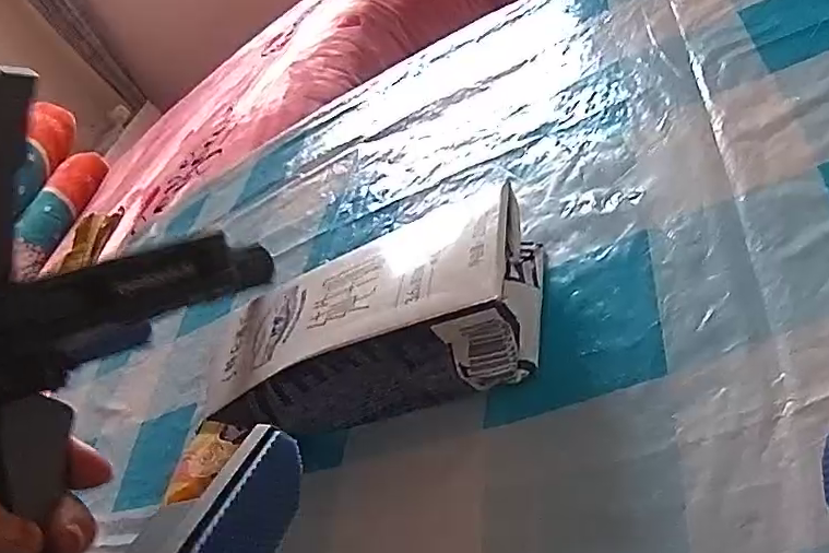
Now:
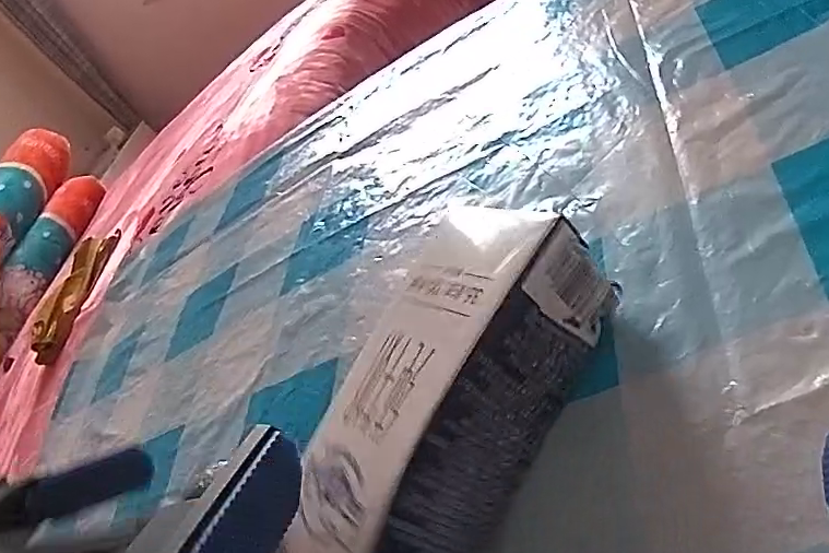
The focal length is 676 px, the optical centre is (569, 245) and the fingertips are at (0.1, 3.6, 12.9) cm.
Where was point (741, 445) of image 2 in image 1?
[792, 435]
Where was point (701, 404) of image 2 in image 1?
[752, 395]
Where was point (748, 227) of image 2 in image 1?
[796, 226]
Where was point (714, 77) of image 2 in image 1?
[759, 79]
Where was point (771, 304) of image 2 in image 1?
[820, 300]
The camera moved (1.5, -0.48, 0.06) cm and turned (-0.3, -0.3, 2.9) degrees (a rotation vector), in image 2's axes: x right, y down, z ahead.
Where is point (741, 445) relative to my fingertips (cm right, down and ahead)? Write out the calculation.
Match in image 1: (792, 435)
Lens distortion: too large to triangulate
Depth ≈ 14.3 cm
Right of the camera ≈ 3.8 cm
Down from the camera ≈ 4.5 cm
Offset = (right, down, depth) - fingertips = (3.8, 4.5, 14.3) - (0.1, 3.6, 12.9) = (3.7, 0.9, 1.4) cm
Would closing now pinch that exact spot? maybe
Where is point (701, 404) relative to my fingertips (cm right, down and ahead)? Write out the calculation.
Match in image 1: (752, 395)
Lens distortion: small
Corrected for the turn = (752, 395) rotated by (0.3, 0.3, -2.9) degrees = (763, 382)
Shift in x = 763 - 701 = 62 px
Pixels from centre = 763 - 569 = 194 px
Depth = (focal length × move right - pixels from centre × move ahead) / shift = (676 × 1.5 - 194 × 0.06) / 62 = (1014 - 11.64) / 62 = 1002.36 / 62 = 16.2 cm
Right of the camera ≈ 3.3 cm
Down from the camera ≈ 3.9 cm
Offset = (right, down, depth) - fingertips = (3.3, 3.9, 16.2) - (0.1, 3.6, 12.9) = (3.2, 0.3, 3.3) cm
Would closing now pinch that exact spot? no
